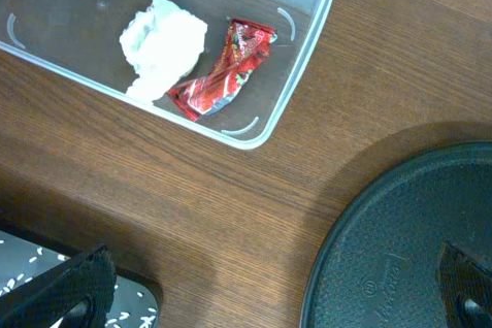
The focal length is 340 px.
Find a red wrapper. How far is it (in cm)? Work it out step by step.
Pixel: (202, 95)
Edge pixels: (184, 113), (263, 25)
Size in pixels = √((263 - 184)² + (113 - 25)²) = 118 px
Physical size ≈ 11.1 cm
Distance from the camera = focal length · physical size / size in pixels = 340 · 11.1 / 118 = 32.0 cm
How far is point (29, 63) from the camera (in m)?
0.33
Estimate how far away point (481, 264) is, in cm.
7.7
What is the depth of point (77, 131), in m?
0.32
